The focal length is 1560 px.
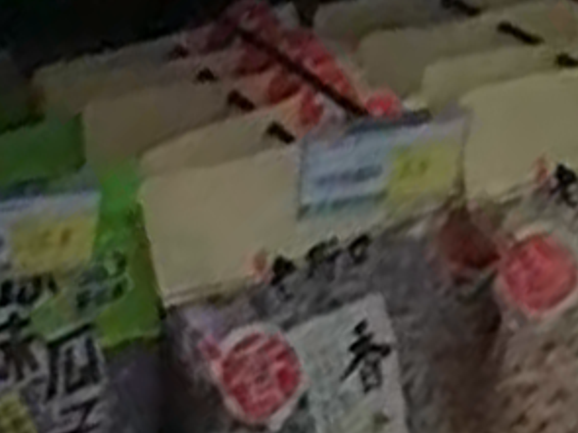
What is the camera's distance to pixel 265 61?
31.72 inches

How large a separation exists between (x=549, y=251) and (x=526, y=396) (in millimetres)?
80

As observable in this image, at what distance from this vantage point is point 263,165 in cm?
70.5

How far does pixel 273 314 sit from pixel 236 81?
0.436 feet

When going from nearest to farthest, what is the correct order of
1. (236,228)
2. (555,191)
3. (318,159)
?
(318,159), (236,228), (555,191)

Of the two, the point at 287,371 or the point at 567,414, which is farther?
the point at 567,414

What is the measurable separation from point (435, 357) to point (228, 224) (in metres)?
0.14

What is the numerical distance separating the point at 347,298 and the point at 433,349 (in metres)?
0.06

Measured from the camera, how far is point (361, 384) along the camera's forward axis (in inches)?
29.53

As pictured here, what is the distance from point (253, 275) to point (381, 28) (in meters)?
0.18

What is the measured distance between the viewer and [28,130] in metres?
0.74

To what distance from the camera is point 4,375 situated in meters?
0.69

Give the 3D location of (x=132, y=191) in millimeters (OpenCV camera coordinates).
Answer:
(-68, -11, 670)

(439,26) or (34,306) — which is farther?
(439,26)

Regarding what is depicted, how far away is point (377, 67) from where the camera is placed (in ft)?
2.69

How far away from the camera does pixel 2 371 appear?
0.69 metres

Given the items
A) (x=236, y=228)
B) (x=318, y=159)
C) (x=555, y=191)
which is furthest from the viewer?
(x=555, y=191)

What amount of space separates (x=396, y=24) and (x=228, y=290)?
201 mm

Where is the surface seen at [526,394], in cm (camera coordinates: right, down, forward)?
(12.4, 9.3, 82.4)

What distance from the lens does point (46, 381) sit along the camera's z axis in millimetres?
694

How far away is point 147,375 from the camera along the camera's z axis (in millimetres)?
715

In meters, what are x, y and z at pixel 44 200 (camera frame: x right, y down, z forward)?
(-0.094, -0.006, 0.591)
